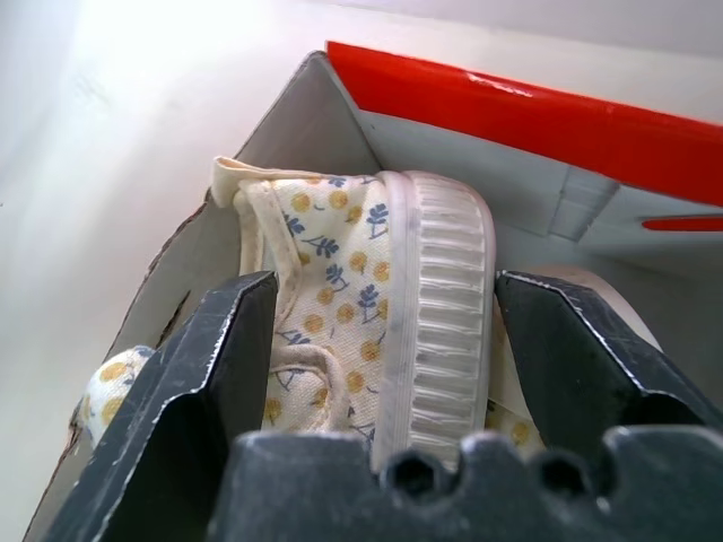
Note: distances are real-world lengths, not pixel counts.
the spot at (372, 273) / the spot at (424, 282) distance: 0.014m
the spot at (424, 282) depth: 0.103m
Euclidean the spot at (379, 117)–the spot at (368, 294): 0.050m
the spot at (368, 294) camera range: 0.109m
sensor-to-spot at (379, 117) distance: 0.123m
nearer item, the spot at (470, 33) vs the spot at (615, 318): the spot at (615, 318)
